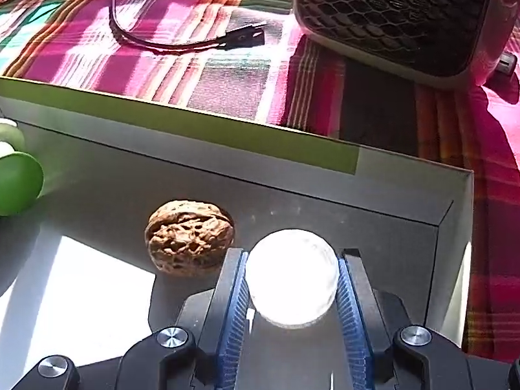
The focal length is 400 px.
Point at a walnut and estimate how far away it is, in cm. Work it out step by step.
Position in the image: (188, 236)
Edges: (144, 233), (231, 243)
Size in the image = sqrt((231 - 144)**2 + (243 - 233)**2) = 88 px
True size ~ 2.9 cm
Distance from the camera = focal length * true size / size in the image = 400 * 2.9 / 88 = 13.2 cm
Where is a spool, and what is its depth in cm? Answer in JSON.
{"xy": [8, 174], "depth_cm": 13.8}
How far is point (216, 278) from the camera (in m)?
0.135
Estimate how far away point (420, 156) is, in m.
0.169
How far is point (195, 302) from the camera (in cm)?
9.3
